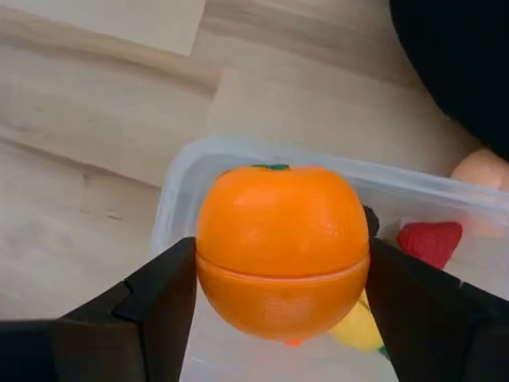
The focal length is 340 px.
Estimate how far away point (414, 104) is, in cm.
22.5
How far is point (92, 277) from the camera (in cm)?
25.3
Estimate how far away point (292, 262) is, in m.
0.092
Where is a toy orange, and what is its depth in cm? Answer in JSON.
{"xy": [282, 246], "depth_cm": 9.2}
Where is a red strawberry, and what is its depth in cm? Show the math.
Pixel: (432, 243)
Edges: (405, 224), (454, 248)
Size in pixels = sqrt((454 - 405)**2 + (248 - 224)**2) = 55 px
Actual size ~ 3.1 cm
Depth = focal length * actual size / size in pixels = 340 * 3.1 / 55 = 19.2 cm
